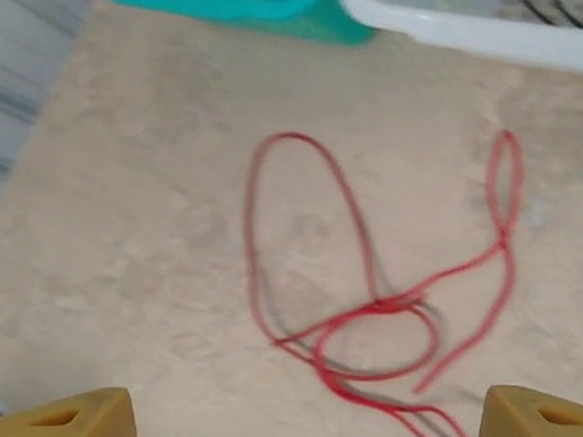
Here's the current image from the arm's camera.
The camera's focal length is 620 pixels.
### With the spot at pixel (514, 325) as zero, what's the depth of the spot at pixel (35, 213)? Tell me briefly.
28.3 centimetres behind.

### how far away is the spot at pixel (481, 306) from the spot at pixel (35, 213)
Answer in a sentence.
It comes to 45.7 centimetres.

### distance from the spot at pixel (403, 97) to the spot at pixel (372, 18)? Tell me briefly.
Best guess: 10.8 centimetres.

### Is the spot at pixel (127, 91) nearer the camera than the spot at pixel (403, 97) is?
No.

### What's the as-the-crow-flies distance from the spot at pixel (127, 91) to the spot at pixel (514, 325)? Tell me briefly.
Around 42.1 centimetres, point to point.

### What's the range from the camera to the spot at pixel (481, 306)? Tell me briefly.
Roughly 34.9 centimetres from the viewpoint.

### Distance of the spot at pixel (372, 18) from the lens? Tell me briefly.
31.7 centimetres from the camera.

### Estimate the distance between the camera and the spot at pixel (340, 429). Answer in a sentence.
That's 37.5 centimetres.

